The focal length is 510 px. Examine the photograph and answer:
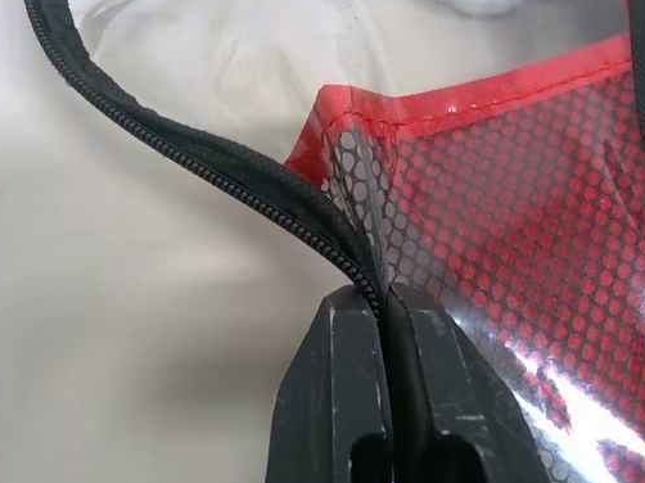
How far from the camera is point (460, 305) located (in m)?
0.108

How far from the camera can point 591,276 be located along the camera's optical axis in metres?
0.114

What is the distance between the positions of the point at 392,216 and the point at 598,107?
0.214 feet

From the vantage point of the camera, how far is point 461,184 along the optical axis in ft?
0.390

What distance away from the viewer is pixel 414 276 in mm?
109

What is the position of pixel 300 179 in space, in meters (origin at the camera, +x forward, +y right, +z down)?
(0.092, -0.004, -0.011)

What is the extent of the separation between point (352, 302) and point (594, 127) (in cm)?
8.8

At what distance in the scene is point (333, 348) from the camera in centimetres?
7.1

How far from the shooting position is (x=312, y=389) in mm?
66

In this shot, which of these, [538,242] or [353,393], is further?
[538,242]

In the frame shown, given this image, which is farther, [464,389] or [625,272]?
[625,272]

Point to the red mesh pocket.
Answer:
(526, 219)

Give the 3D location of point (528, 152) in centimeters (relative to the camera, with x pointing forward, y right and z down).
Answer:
(12.4, 5.1, -2.2)

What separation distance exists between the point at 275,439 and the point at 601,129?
0.115m

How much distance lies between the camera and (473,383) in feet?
0.217

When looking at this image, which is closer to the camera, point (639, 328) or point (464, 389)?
point (464, 389)

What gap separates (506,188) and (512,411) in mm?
69

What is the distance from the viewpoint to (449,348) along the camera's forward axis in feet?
0.234
